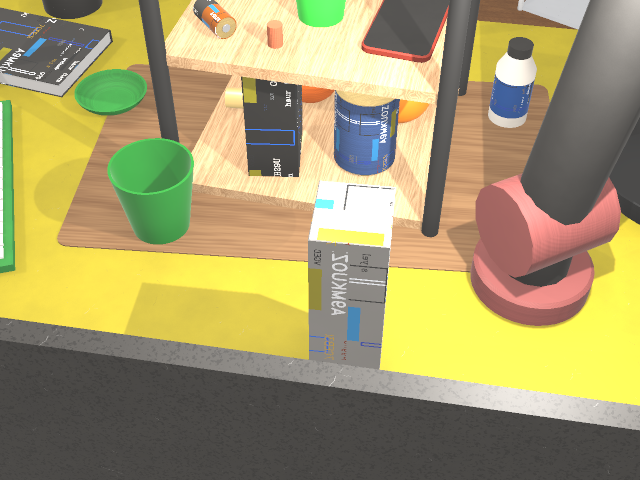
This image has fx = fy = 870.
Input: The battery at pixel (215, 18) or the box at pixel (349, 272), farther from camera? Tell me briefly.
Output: The battery, by depth.
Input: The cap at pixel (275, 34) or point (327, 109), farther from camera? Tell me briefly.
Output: Point (327, 109), by depth.
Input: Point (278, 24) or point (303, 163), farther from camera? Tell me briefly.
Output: Point (303, 163), by depth.
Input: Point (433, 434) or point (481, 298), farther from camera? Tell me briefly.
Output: Point (481, 298), by depth.
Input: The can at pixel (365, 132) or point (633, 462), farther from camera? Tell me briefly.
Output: The can at pixel (365, 132), by depth.
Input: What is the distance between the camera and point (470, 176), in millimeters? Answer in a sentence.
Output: It's 1047 mm away.
